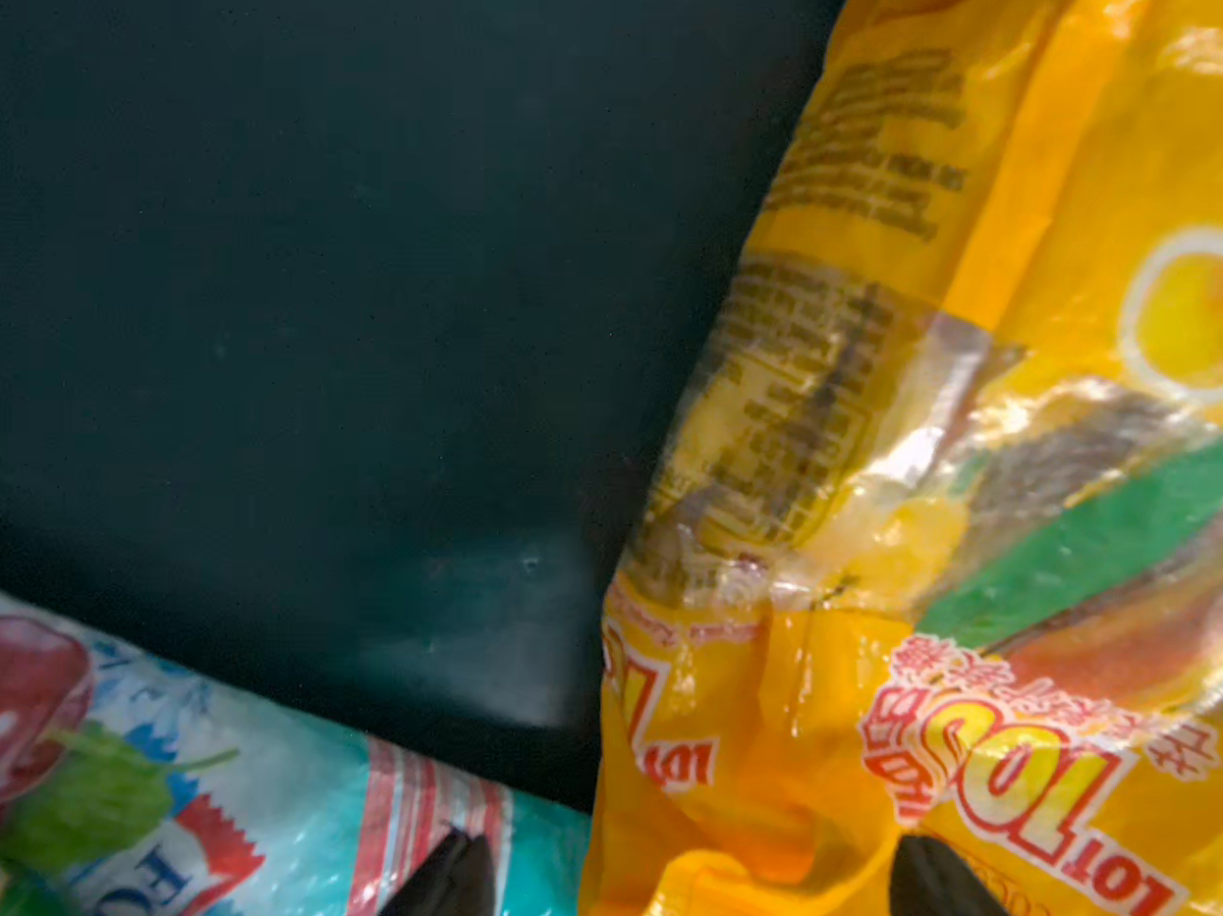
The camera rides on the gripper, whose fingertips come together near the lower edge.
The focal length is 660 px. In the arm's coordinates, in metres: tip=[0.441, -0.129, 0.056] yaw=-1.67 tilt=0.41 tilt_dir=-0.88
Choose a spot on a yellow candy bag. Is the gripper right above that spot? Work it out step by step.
Yellow candy bag: pixel (1088, 390)
Where the gripper would land: (686, 854)
Offset right in the picture ≈ 0.046 m
Offset up in the picture ≈ 0.064 m
Picture right, in the arm's axes = (cos(yaw), sin(yaw)) = (cos(-1.67), sin(-1.67)) = (-0.099, -0.995)
Picture up, in the arm's axes = (-sin(yaw), cos(yaw)) = (0.995, -0.099)
Move = offset right × picture right + offset up × picture up = 0.046 × (-0.099, -0.995) + 0.064 × (0.995, -0.099) = (0.059, -0.052) m
Target = tip + move = (0.441, -0.129) + (0.059, -0.052) = (0.500, -0.181) m
Distance to move = √(0.059² + (-0.052)²) = 0.079 m
Lined up (within 0.02 m)? 0.079 ≥ 0.02, so no
